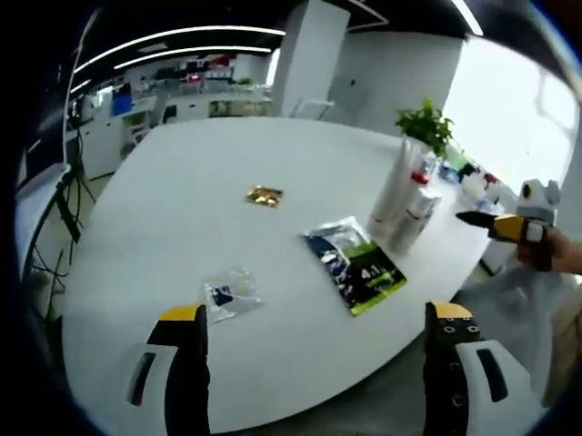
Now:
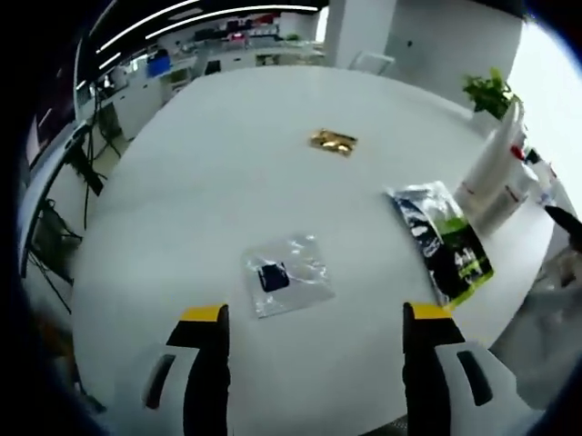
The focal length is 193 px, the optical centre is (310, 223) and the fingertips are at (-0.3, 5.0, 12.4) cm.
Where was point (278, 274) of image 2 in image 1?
[225, 293]
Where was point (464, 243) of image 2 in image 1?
[372, 262]
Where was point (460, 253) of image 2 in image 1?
[368, 270]
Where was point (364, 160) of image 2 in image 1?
[288, 209]
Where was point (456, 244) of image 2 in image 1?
[364, 264]
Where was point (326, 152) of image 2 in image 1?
[258, 205]
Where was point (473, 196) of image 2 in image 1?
[382, 223]
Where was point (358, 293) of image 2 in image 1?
[282, 305]
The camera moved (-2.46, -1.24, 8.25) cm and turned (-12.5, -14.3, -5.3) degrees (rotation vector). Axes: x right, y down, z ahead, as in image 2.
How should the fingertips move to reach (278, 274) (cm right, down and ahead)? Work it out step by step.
In image 1: (225, 293)
Lens distortion: too large to triangulate
Depth: about 15.3 cm
Right of the camera: about -2.6 cm
Down from the camera: about 4.2 cm
From the fingertips = (right, down, depth) - fingertips = (-2.6, 4.2, 15.3) - (-0.3, 5.0, 12.4) = (-2.3, -0.8, 2.9) cm
Between the fingers? no
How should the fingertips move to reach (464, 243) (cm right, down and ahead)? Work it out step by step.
In image 1: (372, 262)
Lens distortion: too large to triangulate
Depth: about 18.0 cm
Right of the camera: about 18.9 cm
Down from the camera: about 2.5 cm
From the fingertips = (right, down, depth) - fingertips = (18.9, 2.5, 18.0) - (-0.3, 5.0, 12.4) = (19.2, -2.5, 5.6) cm
Between the fingers? no
